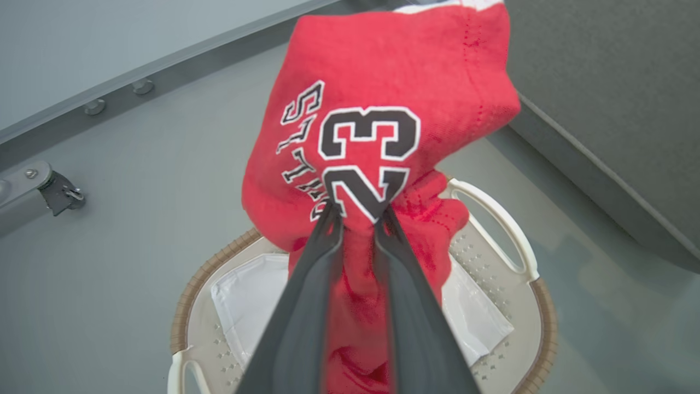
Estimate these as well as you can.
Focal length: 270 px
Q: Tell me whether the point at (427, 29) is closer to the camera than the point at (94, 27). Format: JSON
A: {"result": true}
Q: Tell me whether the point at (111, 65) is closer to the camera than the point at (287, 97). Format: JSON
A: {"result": false}
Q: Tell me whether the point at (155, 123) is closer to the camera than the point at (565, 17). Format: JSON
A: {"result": false}
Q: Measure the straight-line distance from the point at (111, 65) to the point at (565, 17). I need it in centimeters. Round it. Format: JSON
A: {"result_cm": 63}
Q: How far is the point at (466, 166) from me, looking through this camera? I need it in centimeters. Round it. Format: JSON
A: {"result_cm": 46}
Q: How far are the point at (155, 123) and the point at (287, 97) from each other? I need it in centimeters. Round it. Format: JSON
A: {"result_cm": 52}
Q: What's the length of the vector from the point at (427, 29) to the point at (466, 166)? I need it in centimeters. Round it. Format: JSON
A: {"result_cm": 40}
